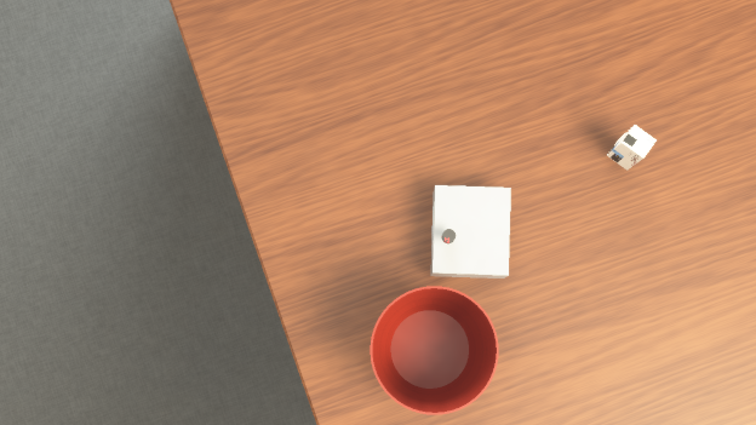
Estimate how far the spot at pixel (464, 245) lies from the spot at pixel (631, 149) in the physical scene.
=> ~5.3 in.
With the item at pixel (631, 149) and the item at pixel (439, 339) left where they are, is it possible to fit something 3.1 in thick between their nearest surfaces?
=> Yes.
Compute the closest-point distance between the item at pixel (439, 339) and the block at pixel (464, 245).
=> ~0.6 in.
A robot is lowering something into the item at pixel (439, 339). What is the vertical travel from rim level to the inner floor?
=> ~3.2 in.
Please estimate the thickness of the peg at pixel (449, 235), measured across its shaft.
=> ~0.4 in.
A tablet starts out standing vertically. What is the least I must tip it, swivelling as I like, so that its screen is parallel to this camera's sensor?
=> ~82°.
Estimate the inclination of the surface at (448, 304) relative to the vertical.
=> ~13°.
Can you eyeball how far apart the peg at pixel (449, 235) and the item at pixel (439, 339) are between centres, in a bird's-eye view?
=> ~3.2 in.
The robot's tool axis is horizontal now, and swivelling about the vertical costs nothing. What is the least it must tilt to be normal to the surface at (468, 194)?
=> ~90°.
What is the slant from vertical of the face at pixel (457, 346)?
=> ~90°.
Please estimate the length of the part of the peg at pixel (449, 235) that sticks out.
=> ~0.5 in.
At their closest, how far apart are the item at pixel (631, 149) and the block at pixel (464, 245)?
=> ~3.2 in.
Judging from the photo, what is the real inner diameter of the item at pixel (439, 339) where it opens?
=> ~3.3 in.
